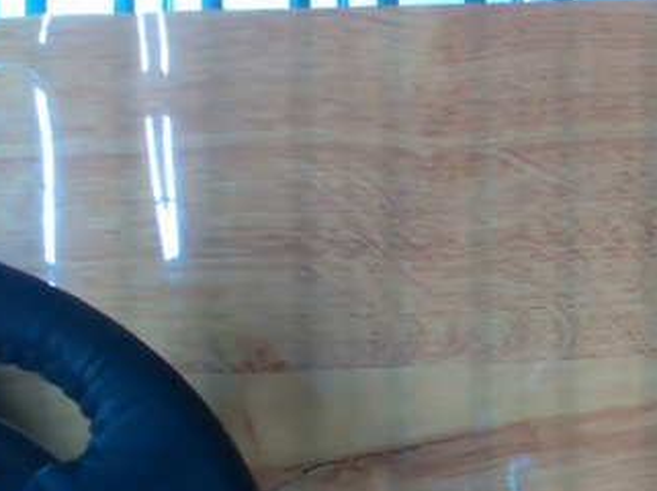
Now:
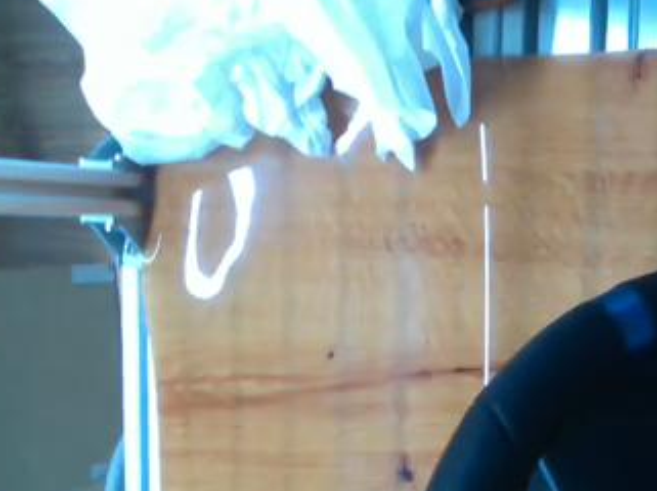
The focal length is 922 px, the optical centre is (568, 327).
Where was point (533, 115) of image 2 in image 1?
out of view
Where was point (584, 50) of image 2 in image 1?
out of view
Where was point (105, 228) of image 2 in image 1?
out of view
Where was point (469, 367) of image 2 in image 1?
out of view
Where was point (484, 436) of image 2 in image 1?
out of view
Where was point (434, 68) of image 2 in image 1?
out of view
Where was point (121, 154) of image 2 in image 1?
out of view
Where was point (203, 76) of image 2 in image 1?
out of view
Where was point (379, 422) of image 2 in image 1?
out of view
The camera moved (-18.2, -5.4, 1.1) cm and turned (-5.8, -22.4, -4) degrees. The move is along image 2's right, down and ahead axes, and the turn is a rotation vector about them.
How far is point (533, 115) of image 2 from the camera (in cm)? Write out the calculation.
In image 1: out of view, so can't triangulate
Estimated depth ≈ 50.8 cm
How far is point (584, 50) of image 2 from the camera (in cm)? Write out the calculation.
In image 1: out of view, so can't triangulate
Estimated depth ≈ 49.6 cm
